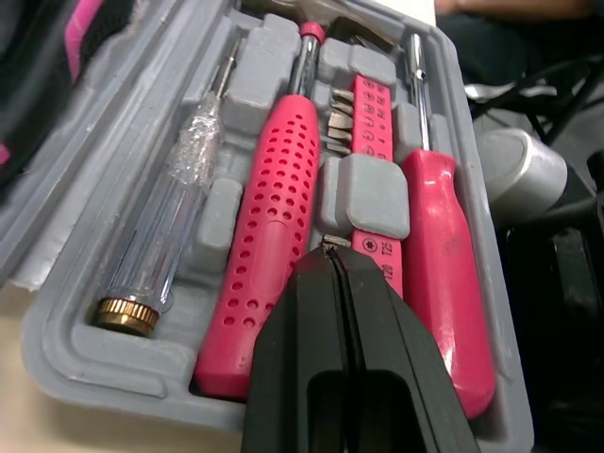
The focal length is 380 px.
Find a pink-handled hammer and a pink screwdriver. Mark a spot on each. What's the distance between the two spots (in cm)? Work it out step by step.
Pink-handled hammer: pixel (272, 221), depth ≈ 10.0 cm
Pink screwdriver: pixel (450, 283), depth ≈ 9.9 cm
Offset across the image ≈ 5.0 cm
Depth offset = 10.0 − 9.9 = 0.1 cm
Distance = √(offset across the image² + depth offset²) = √(5.0² + 0.1²) = 5.0 cm
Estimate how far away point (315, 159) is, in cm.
12.0
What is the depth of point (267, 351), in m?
0.06
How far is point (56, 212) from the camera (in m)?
0.09
